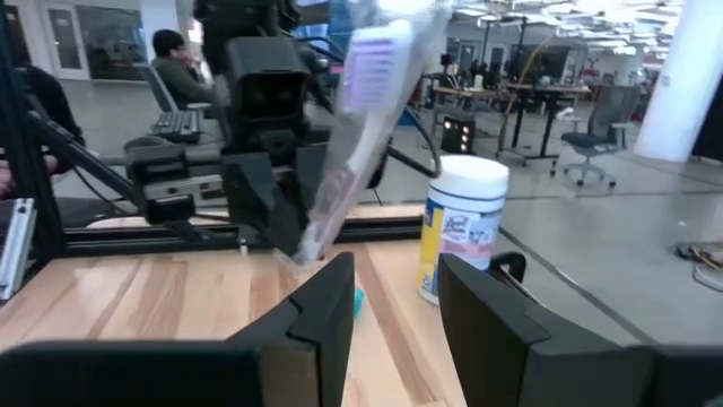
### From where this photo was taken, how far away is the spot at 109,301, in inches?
20.4 in or so.

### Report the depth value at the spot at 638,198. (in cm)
About 393.3 cm from the camera.

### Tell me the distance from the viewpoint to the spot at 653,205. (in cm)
About 375.5 cm.

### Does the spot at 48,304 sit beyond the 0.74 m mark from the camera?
Nope.

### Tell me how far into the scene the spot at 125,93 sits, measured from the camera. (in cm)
Depth: 518.3 cm.

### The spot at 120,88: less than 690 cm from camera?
Yep.

